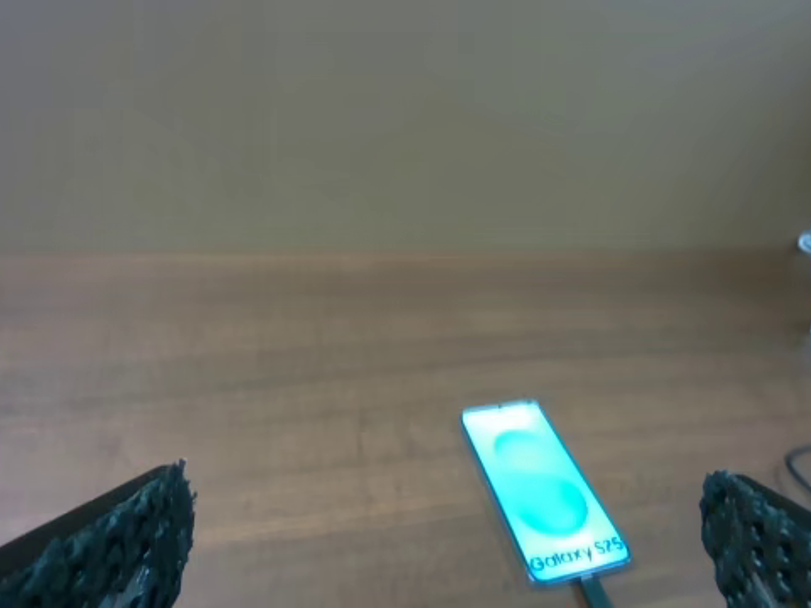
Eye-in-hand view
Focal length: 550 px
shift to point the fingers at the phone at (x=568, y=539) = 7 cm right, then 21 cm down
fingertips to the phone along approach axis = 17 cm
